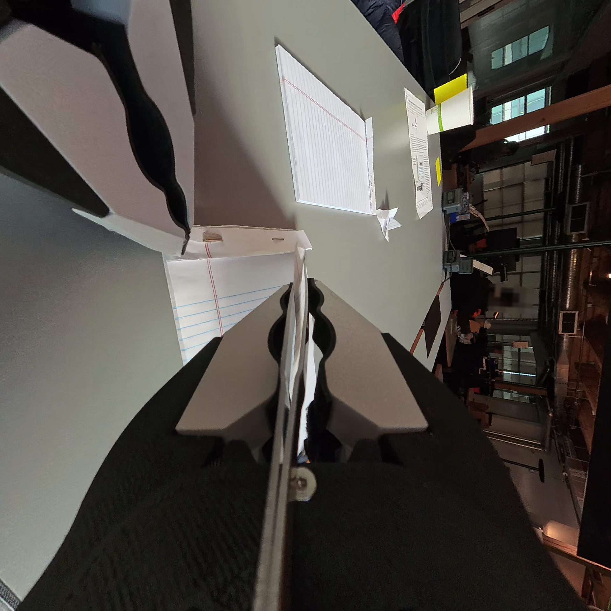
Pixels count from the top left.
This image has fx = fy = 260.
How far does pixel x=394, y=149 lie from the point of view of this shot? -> 19.3 in
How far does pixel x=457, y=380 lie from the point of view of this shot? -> 191.8 in
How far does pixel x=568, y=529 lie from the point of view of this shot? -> 182.3 in
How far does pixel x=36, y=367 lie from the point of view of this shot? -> 4.1 in
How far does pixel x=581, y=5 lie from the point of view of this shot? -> 138.9 in
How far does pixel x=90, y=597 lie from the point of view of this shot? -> 1.5 in
